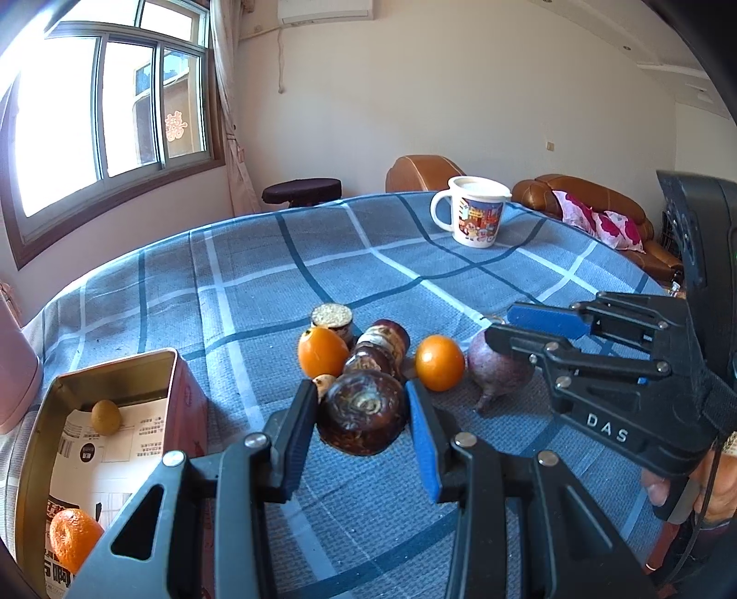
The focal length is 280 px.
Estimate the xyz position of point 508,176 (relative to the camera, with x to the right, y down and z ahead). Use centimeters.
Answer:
(137.7, -129.0, 213.2)

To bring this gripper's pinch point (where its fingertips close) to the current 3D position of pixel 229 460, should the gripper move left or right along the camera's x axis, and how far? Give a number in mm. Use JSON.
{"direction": "left", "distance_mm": 36}

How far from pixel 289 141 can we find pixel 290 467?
99.98 inches

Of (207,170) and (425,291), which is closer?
(425,291)

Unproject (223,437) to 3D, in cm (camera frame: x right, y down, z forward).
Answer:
(-8.9, 8.0, 15.5)

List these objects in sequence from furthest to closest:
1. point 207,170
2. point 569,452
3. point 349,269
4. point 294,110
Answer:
point 294,110 → point 207,170 → point 349,269 → point 569,452

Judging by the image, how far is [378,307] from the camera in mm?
275

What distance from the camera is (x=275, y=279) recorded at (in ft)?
1.037

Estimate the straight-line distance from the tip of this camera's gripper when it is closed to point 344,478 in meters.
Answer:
0.057

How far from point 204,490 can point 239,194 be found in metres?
2.394

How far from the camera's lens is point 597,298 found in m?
0.134

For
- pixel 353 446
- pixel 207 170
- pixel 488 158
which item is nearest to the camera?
pixel 353 446

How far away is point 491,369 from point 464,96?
2.587m

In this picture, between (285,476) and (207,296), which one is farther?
(207,296)

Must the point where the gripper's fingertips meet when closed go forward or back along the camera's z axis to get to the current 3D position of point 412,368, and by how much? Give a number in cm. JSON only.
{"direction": "forward", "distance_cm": 7.4}

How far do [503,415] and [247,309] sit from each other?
0.247 m

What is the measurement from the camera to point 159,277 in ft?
0.930

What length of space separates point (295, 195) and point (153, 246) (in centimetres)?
168.9

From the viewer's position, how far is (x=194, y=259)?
1.022ft

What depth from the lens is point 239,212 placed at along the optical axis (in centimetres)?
208.0

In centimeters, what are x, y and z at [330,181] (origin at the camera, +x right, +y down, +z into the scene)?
(-22.8, -100.3, 194.4)

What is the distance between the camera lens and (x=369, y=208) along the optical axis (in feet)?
1.352

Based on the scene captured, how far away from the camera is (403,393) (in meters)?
0.111

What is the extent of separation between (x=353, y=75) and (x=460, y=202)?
222.9 centimetres

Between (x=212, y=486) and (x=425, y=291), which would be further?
(x=425, y=291)

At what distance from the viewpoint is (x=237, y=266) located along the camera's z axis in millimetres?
320

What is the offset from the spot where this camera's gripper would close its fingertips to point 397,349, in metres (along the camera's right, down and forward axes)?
(0.026, -0.011, 0.060)
